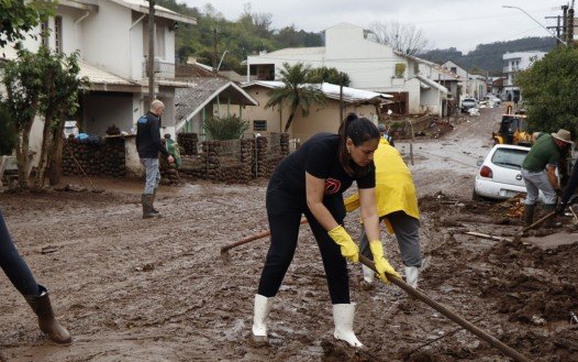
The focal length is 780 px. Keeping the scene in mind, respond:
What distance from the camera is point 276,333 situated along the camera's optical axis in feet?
18.6

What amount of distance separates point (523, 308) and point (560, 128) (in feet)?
60.2

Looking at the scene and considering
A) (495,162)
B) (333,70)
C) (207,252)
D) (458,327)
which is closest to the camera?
(458,327)

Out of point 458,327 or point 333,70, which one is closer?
point 458,327

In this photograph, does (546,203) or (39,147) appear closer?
(546,203)

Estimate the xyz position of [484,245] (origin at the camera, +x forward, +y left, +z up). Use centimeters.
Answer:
(1092, -269, -90)

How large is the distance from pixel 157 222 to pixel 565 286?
657cm

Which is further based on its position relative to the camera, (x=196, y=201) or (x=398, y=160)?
(x=196, y=201)

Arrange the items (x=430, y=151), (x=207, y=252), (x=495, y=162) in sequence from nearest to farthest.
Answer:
(x=207, y=252), (x=495, y=162), (x=430, y=151)

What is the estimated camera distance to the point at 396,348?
546 centimetres

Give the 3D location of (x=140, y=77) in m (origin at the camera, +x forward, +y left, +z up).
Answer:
(27.15, 5.20, 3.61)

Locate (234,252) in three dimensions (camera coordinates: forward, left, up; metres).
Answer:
(9.44, 0.66, -0.87)

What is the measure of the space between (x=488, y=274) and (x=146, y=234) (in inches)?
183

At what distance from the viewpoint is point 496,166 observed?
16087 mm

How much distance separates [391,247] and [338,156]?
18.0ft

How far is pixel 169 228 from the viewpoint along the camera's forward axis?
1150cm

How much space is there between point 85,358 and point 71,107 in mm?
13014

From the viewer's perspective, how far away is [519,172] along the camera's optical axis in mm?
15744

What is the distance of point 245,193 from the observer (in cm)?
1994

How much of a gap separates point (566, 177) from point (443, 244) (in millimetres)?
9031

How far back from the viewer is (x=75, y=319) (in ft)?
19.2

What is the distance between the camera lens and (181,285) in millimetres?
7274

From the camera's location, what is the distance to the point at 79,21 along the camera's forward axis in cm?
2707
